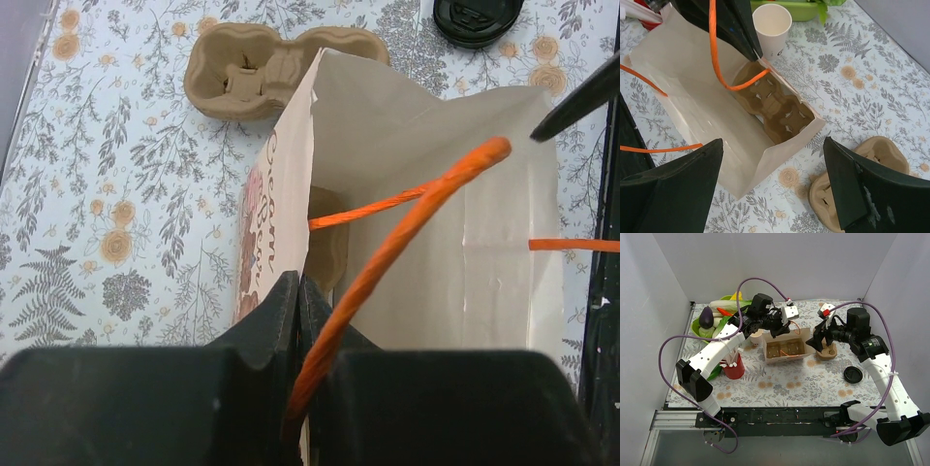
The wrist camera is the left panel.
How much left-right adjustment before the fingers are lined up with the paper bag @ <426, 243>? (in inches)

right 3.3

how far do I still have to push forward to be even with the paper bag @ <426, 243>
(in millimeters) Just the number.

75

